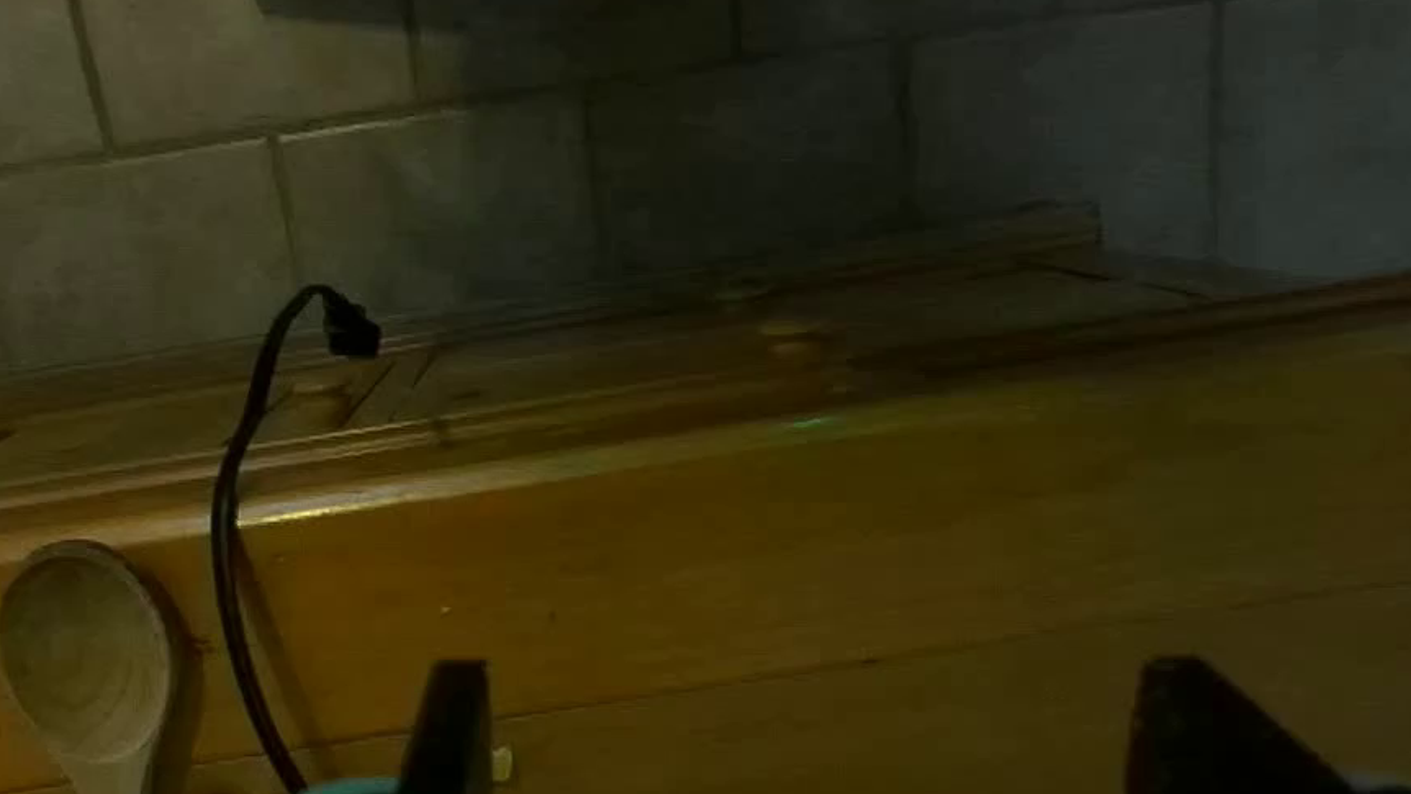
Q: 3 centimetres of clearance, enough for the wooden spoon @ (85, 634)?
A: No.
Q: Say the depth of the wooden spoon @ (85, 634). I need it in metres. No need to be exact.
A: 0.39
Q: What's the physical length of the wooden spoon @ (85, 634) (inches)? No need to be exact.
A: 3
